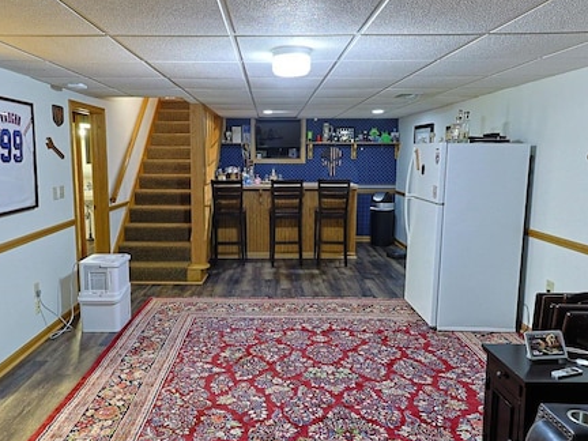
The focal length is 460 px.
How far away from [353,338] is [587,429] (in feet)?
7.18

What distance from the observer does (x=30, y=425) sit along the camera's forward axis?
2.45 meters

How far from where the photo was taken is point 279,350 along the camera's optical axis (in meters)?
3.49

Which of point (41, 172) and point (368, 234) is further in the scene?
point (368, 234)

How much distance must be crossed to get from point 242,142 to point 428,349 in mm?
5259

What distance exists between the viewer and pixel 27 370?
310cm

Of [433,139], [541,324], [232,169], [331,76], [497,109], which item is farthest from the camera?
[232,169]

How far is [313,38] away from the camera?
2.38 meters

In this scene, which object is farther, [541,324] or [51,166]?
[51,166]

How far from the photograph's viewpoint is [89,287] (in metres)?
3.83

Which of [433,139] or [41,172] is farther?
[433,139]

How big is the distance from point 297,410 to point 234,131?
233 inches

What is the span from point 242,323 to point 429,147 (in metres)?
2.26

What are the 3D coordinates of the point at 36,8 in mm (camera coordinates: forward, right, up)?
(1801, -1056, 866)

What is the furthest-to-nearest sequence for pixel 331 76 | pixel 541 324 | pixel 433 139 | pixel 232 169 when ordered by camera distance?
pixel 232 169 → pixel 433 139 → pixel 331 76 → pixel 541 324

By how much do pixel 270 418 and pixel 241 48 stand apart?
6.88 ft

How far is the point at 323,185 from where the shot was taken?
20.0 feet

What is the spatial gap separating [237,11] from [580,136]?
2.70 m

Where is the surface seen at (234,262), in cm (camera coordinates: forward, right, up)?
(634, -84, -58)

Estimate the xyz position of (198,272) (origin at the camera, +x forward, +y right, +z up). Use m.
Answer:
(5.25, -1.12, -0.61)

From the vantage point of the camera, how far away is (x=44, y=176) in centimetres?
367

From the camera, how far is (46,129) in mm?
3727

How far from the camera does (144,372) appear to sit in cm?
309
